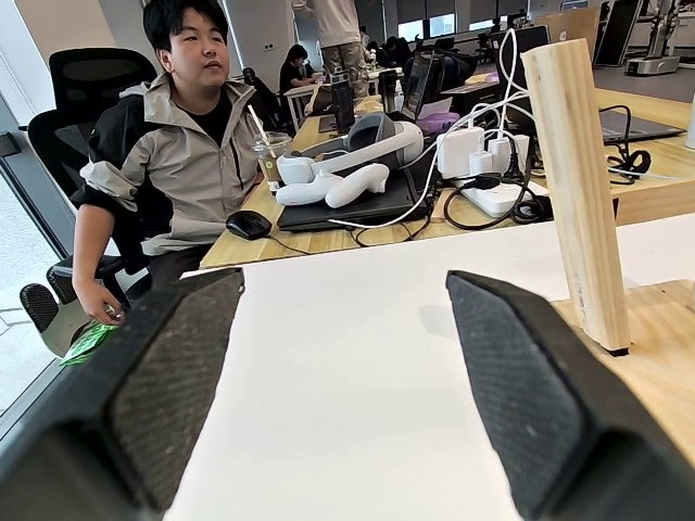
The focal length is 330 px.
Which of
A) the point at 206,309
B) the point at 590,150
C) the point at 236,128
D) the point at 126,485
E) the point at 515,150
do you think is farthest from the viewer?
the point at 236,128

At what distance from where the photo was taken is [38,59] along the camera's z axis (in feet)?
3.392

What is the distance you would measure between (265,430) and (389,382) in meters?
0.109

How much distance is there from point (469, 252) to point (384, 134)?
1.076 feet

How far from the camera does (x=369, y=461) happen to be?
0.758 ft

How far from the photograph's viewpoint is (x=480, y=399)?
0.260 feet

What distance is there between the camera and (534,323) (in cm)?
6.2

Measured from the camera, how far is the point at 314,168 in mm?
609

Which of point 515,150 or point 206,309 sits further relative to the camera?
point 515,150

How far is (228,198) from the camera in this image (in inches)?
38.61

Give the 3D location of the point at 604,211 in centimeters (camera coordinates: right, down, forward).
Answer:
(16.4, -3.7, 20.8)

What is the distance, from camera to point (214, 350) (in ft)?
0.260

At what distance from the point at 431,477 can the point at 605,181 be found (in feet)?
0.712

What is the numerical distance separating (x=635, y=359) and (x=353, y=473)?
0.215 m

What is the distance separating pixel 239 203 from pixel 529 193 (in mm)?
784

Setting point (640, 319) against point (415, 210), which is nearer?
point (640, 319)

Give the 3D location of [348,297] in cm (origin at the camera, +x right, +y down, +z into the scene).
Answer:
(0.3, 3.4, 39.1)

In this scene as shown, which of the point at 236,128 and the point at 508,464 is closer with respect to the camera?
the point at 508,464

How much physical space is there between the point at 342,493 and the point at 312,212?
45.5 cm

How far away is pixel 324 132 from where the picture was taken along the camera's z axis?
54.27 inches

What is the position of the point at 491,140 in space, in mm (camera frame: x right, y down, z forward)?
(247, -218, 557)

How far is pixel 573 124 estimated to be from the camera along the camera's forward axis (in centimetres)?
19.3

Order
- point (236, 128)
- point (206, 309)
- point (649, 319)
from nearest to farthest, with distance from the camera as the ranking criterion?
point (206, 309) < point (649, 319) < point (236, 128)
